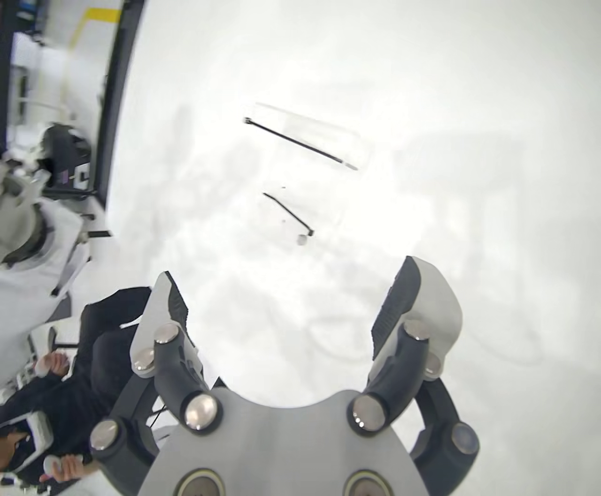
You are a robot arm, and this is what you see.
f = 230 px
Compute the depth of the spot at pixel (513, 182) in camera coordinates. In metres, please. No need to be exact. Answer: 0.14 metres, roughly.
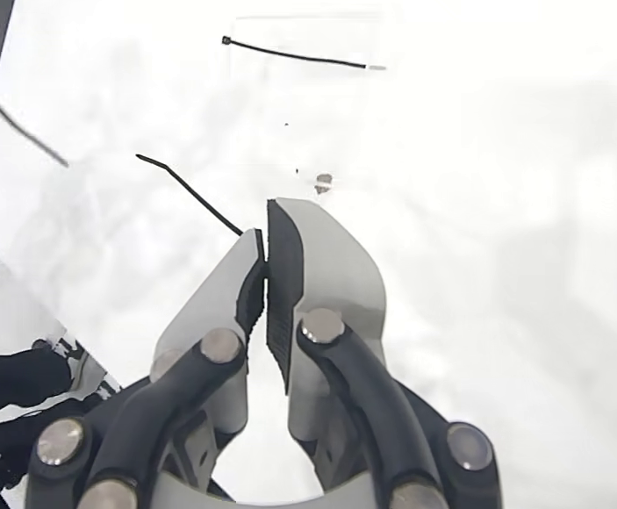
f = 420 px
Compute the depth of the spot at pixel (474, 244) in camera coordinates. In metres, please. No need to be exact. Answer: 0.24 metres, roughly.
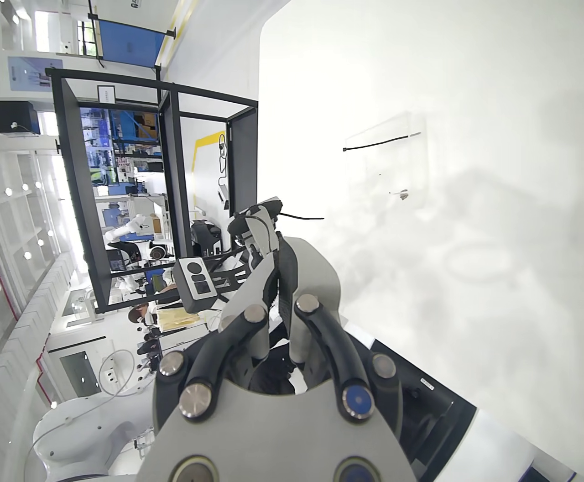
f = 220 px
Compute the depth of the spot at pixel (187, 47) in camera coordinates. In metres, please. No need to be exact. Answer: 2.95 metres, roughly.
